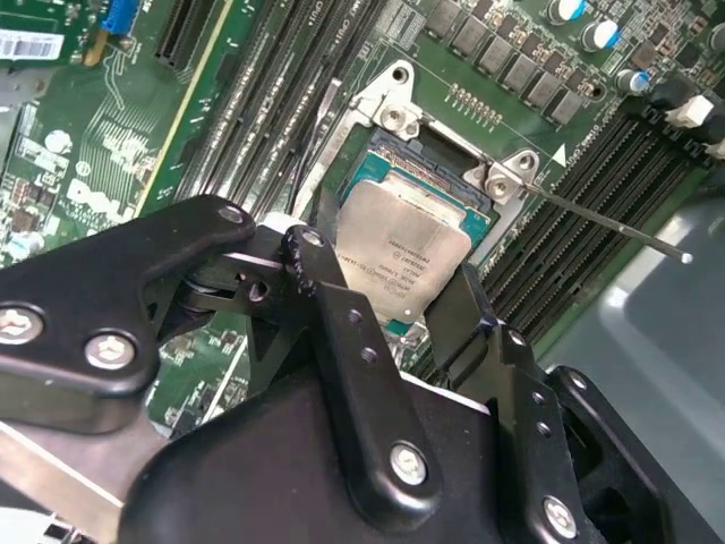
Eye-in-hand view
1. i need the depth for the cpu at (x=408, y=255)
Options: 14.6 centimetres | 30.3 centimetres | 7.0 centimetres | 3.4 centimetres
14.6 centimetres
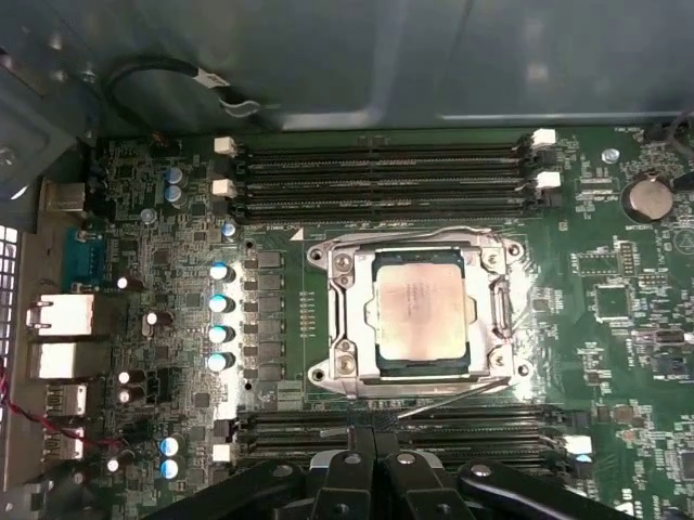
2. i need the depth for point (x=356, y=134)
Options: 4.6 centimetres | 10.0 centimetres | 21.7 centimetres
21.7 centimetres
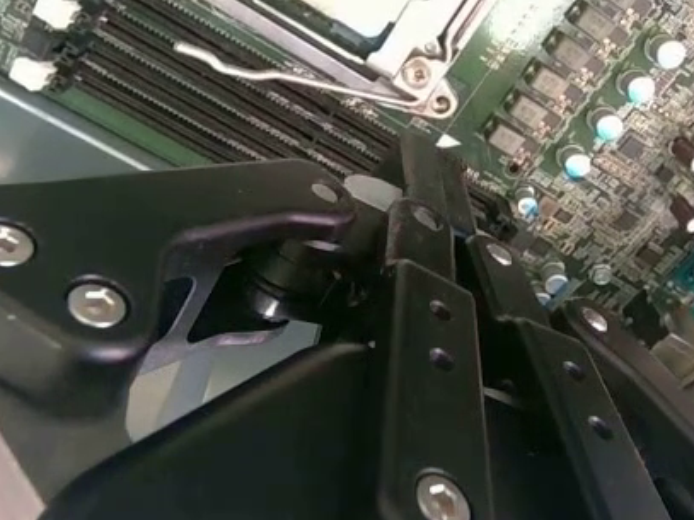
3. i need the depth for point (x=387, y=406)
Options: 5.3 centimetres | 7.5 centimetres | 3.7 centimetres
7.5 centimetres
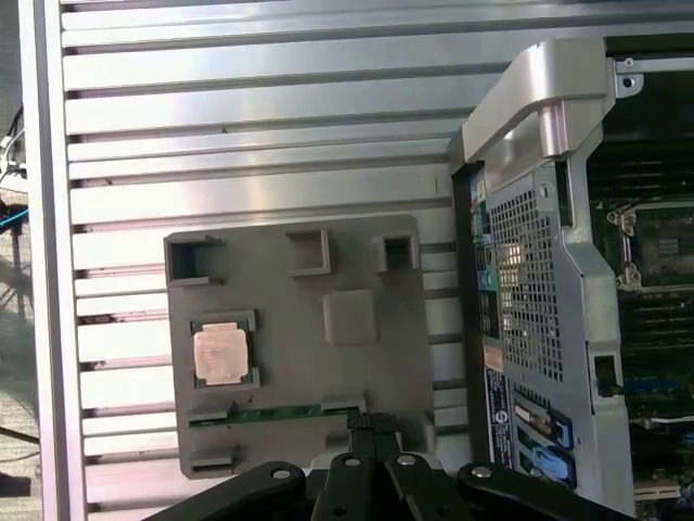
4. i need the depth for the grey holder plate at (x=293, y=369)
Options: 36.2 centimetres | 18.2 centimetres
36.2 centimetres
